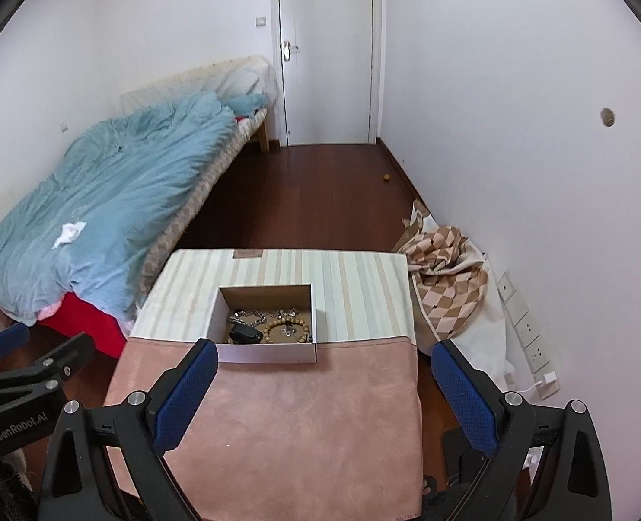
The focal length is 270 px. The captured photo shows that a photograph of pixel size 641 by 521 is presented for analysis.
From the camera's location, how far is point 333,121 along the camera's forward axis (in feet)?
7.377

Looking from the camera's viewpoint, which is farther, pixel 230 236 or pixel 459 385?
pixel 230 236

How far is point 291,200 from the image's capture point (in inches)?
64.95

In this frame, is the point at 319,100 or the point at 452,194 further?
the point at 319,100

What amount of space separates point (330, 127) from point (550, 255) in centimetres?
222.2

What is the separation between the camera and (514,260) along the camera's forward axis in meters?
0.694

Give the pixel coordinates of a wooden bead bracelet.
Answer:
(285, 328)

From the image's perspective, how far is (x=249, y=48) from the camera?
1.677 m

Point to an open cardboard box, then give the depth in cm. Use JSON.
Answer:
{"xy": [268, 353], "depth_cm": 39.5}

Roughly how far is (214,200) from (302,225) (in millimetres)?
700

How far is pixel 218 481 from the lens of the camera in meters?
0.270

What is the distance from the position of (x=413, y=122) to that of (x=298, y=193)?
35.20 inches

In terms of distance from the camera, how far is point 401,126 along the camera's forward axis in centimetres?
170.3

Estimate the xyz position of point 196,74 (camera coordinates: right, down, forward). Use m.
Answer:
(-1.080, -1.625, 1.720)

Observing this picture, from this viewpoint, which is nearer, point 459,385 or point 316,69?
point 459,385

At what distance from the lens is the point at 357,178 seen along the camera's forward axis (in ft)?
6.097

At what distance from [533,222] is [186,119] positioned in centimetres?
176.7

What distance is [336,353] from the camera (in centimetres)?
43.8

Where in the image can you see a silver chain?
[248, 317]

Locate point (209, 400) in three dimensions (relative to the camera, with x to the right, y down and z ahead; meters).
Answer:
(-0.184, 0.230, 0.370)
